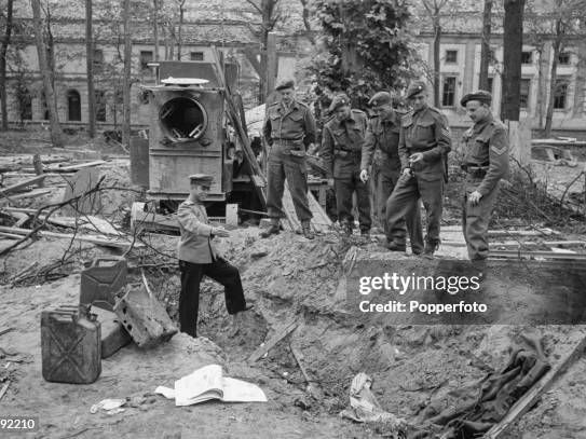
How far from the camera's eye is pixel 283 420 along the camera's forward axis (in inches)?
241

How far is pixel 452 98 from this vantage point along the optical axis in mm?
49868

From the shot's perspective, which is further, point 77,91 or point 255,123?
point 77,91

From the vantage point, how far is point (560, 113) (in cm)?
4924

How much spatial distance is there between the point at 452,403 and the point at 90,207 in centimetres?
1063

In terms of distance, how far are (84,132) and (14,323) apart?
35.7m

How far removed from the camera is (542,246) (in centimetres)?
985

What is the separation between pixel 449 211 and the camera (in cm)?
1443

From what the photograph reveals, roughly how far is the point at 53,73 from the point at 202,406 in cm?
4065

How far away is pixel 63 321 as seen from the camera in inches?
259

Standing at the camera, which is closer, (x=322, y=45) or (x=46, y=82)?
(x=322, y=45)

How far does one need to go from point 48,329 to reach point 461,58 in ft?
150

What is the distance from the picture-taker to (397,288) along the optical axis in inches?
322

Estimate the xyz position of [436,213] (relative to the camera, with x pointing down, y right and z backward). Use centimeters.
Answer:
(-7, 165, -855)

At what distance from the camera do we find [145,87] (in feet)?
40.9

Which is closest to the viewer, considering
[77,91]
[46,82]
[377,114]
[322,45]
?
[377,114]

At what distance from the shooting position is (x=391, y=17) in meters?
13.7

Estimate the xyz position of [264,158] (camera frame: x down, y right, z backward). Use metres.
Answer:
(-1.17, -0.53, -14.11)

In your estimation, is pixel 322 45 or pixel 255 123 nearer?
pixel 322 45

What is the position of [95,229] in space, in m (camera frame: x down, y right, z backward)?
(0.16, -3.24, -12.20)

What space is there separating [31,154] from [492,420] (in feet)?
83.4

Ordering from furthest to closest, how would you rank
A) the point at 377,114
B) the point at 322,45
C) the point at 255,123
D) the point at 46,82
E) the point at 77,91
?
the point at 77,91 → the point at 46,82 → the point at 255,123 → the point at 322,45 → the point at 377,114

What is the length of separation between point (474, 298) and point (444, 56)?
4350 centimetres
